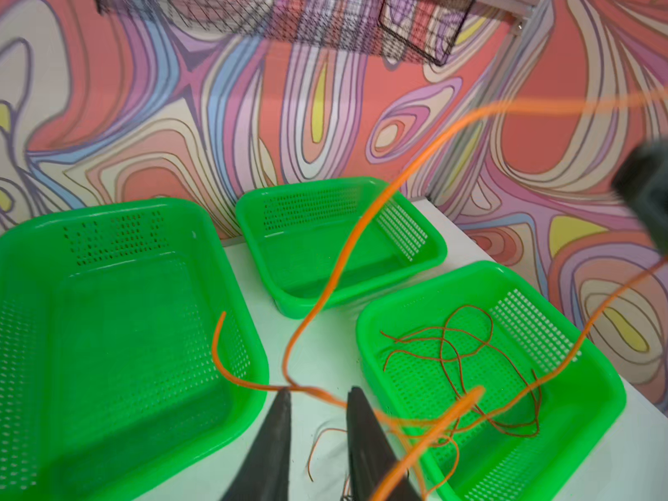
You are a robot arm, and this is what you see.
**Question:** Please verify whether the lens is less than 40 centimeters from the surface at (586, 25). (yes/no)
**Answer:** No

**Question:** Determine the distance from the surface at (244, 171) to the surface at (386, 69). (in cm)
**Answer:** 33.4 centimeters

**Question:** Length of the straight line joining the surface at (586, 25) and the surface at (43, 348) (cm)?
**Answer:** 103.1 centimeters

